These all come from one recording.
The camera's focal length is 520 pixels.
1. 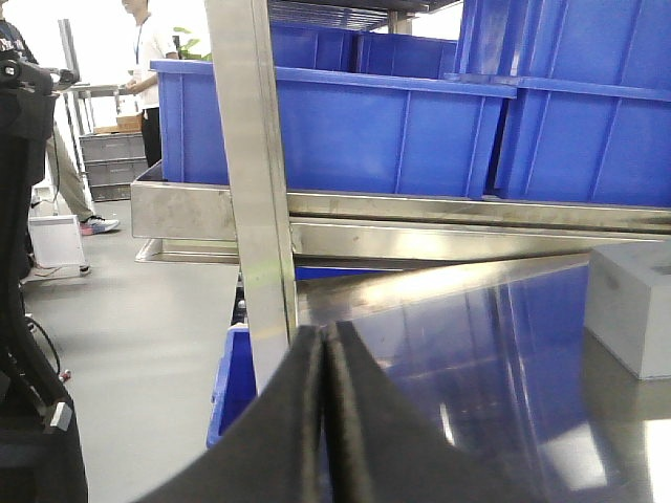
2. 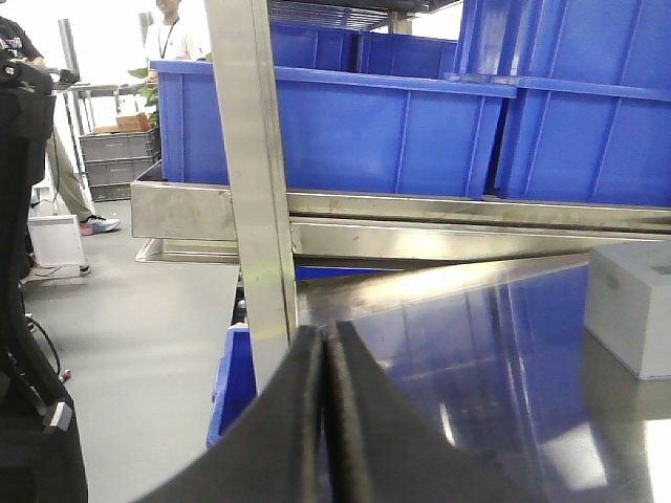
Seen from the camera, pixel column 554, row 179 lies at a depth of 28.5 inches.
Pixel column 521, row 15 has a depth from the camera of 27.5 inches.
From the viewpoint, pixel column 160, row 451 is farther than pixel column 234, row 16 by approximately 39.4 inches.
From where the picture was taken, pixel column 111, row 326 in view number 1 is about 91.6 inches away.
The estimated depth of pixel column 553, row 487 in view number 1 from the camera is 11.9 inches.
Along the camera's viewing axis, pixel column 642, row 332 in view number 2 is 15.4 inches out.
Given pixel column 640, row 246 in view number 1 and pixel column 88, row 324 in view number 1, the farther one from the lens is pixel column 88, row 324 in view number 1.
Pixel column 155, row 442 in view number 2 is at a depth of 62.1 inches.
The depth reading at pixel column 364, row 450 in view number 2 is 2.8 inches.
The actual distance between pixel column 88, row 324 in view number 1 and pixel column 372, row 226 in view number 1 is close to 83.1 inches.
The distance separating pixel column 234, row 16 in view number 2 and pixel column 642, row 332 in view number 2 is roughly 18.5 inches.
